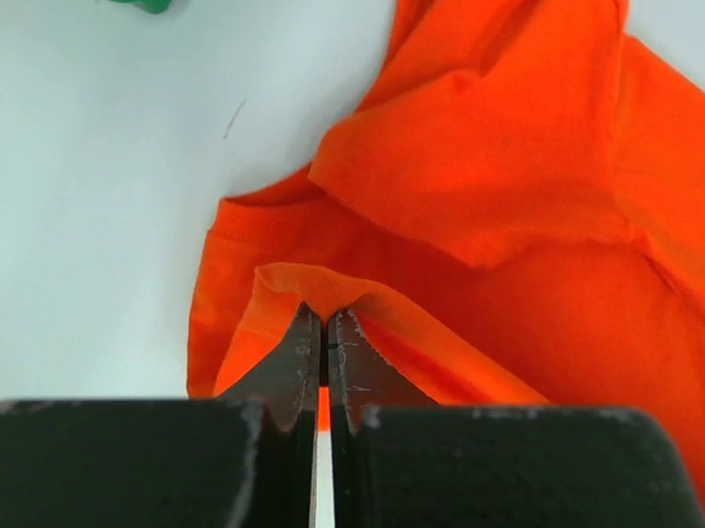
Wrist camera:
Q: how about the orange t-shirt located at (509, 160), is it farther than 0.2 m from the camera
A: yes
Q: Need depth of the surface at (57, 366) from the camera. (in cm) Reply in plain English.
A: Seen from the camera, the surface at (57, 366) lies at a depth of 28.2 cm.
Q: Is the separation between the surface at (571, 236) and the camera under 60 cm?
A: yes
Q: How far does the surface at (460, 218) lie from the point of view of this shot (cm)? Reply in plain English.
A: The estimated depth of the surface at (460, 218) from the camera is 26.5 cm.
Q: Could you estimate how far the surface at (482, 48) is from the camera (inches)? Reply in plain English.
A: The surface at (482, 48) sits 10.4 in from the camera.
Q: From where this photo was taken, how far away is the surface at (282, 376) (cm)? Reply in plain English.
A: The range from the camera to the surface at (282, 376) is 9.0 cm.
